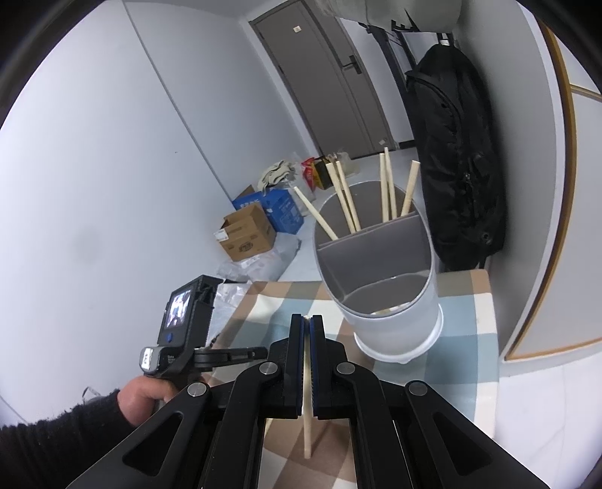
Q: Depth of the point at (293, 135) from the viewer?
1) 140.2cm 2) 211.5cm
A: 2
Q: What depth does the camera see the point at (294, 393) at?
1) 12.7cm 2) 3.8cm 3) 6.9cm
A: 3
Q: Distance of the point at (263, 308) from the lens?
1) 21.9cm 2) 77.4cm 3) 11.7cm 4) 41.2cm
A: 4
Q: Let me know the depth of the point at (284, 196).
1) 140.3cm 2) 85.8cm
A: 1
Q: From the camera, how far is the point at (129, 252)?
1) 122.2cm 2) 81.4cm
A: 2
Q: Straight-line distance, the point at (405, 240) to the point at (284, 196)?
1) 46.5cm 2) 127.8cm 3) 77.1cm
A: 2
